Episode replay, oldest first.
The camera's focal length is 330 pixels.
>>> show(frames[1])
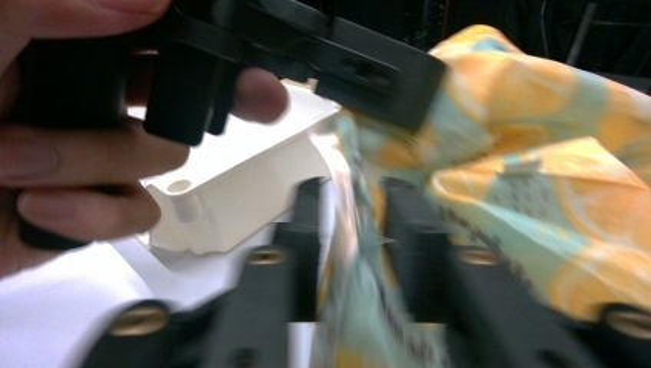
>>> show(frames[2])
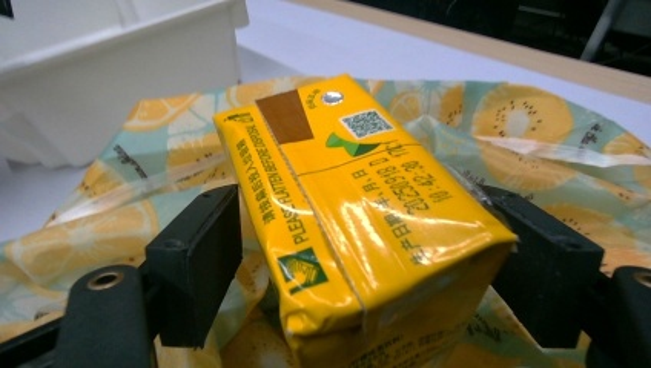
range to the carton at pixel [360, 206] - 6.3 cm
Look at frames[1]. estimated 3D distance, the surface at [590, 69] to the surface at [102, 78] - 183.2 cm
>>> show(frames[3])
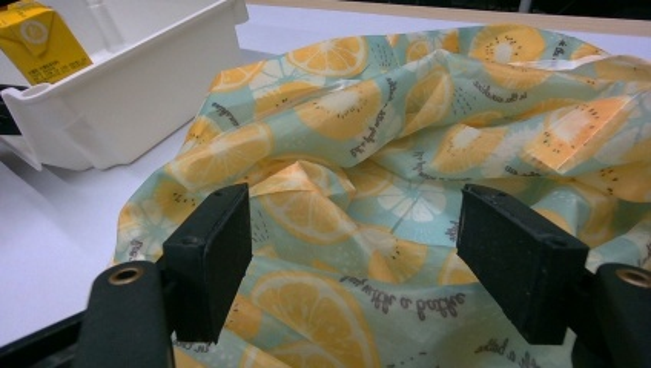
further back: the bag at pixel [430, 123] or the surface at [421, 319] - The bag at pixel [430, 123]
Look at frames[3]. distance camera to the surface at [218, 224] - 7.6 cm
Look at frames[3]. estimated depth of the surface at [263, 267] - 12.2 cm
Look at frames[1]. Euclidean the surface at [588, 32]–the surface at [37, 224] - 178.7 cm
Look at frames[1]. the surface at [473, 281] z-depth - 6.3 cm
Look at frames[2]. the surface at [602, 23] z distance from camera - 123.7 cm
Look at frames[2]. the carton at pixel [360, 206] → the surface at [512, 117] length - 14.9 cm
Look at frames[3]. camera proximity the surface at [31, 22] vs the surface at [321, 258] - The surface at [321, 258]
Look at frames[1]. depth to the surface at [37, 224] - 11.0 cm
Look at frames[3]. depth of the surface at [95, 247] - 21.7 cm
